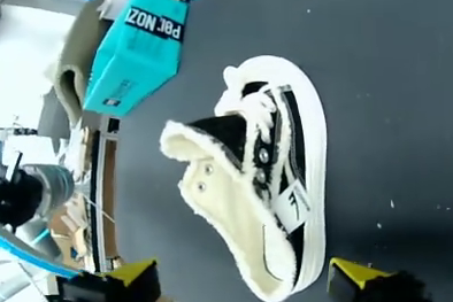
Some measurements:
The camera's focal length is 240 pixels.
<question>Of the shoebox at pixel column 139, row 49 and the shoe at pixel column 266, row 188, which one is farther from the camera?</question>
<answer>The shoebox.</answer>
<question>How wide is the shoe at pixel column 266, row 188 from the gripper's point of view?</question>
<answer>6 inches.</answer>
